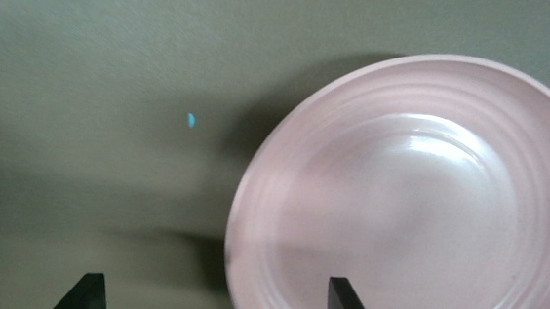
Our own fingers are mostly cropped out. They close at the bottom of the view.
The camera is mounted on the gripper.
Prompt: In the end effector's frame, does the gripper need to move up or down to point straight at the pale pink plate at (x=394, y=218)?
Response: up

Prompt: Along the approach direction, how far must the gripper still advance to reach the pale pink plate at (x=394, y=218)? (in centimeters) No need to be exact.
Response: 5

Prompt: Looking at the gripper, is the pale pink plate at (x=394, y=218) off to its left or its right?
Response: right

